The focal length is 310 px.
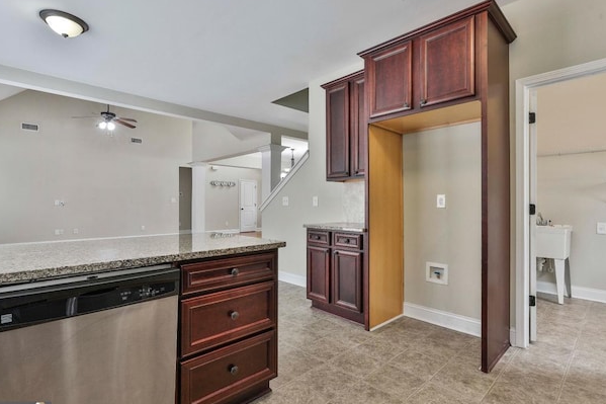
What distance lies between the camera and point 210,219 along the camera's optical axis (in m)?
11.0

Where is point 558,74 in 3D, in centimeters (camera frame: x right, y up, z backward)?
(181, 90, -218)

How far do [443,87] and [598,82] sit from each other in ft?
8.39

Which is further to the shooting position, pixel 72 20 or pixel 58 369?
pixel 72 20

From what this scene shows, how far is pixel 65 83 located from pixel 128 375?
4.27 m

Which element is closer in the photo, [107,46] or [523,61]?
[523,61]

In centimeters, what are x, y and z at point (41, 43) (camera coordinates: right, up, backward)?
(-258, 157, -319)

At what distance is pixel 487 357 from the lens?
79.0 inches

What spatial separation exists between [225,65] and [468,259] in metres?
3.29

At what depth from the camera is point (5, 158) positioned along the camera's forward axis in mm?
6862

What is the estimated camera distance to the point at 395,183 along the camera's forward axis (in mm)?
3029

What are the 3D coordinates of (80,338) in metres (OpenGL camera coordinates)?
(-0.81, -0.50, -1.15)

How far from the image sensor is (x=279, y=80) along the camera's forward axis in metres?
4.11

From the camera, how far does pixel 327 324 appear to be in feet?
9.53

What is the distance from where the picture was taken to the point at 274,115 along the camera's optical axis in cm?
576

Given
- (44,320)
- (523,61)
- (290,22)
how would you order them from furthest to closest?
(290,22) → (523,61) → (44,320)

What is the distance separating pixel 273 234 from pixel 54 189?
6.08 meters

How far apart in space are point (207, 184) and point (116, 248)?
9.59m

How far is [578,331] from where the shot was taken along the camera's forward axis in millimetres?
2590

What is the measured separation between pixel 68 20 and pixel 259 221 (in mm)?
10265

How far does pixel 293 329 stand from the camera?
2797 mm

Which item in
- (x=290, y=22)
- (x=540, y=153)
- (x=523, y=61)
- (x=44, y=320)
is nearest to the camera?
(x=44, y=320)

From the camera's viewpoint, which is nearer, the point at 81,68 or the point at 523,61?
the point at 523,61
